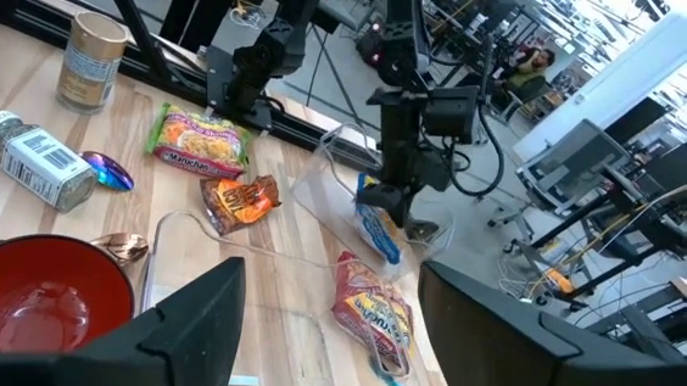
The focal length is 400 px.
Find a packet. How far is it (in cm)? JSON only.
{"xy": [197, 141], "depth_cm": 54.6}
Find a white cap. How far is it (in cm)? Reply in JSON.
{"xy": [0, 116], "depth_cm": 37.9}
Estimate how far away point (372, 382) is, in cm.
48.2
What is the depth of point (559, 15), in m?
4.574
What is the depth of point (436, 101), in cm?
53.9
